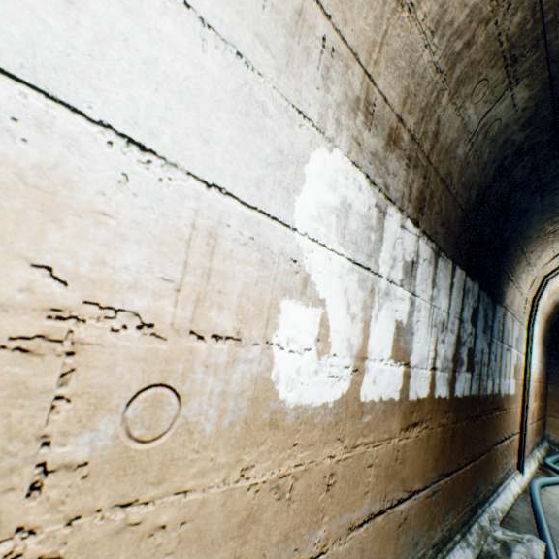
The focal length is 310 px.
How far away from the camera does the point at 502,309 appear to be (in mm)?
2953

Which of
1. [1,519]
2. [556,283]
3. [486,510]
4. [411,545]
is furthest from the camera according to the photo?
[556,283]

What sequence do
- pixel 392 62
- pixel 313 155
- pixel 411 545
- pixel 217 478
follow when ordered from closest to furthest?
pixel 217 478, pixel 313 155, pixel 392 62, pixel 411 545

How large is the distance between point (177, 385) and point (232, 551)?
1.55 ft

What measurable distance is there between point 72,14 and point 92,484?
2.60ft

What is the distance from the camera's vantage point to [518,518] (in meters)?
2.80

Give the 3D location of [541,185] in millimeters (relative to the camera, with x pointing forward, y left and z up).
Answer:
(2528, -2143, 761)

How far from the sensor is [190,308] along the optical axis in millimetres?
672

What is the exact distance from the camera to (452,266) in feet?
6.21

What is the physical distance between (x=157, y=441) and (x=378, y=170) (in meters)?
1.16

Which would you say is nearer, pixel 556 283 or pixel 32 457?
pixel 32 457

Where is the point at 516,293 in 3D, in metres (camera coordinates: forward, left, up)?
(3.43, -2.67, -0.16)

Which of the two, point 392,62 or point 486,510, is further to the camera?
point 486,510

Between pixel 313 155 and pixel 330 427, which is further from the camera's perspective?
pixel 330 427

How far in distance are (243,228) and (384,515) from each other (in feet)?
4.56

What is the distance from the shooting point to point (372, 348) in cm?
122

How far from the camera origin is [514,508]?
302 cm

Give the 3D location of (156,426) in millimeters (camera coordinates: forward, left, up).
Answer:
(620, 246, -297)

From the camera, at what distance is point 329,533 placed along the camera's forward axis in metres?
1.03

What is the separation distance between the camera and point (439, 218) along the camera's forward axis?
171 centimetres

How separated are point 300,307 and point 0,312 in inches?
25.9

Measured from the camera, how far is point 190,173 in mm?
674

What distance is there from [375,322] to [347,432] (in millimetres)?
425
